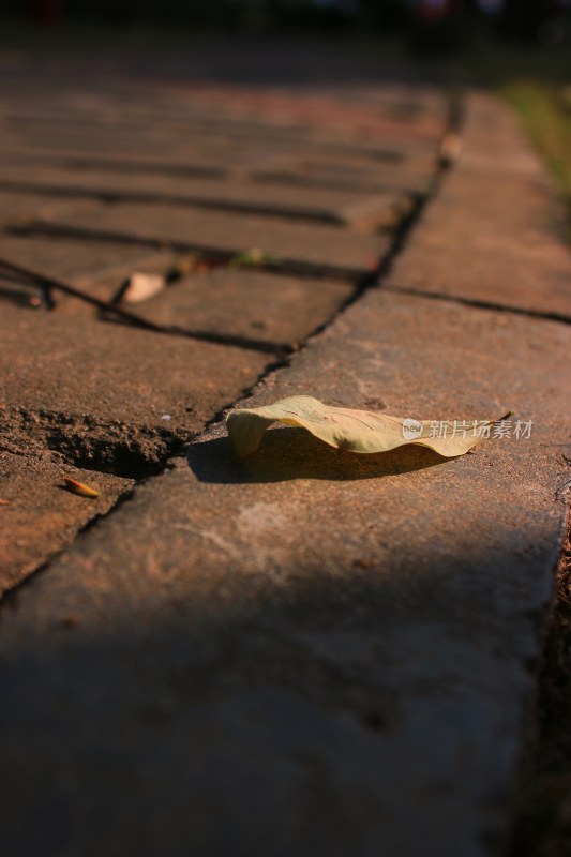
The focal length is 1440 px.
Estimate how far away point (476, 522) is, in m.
0.370
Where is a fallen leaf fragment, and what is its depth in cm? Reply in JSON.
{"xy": [352, 427], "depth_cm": 39.2}
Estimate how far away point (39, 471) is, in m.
0.396
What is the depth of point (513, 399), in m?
0.460
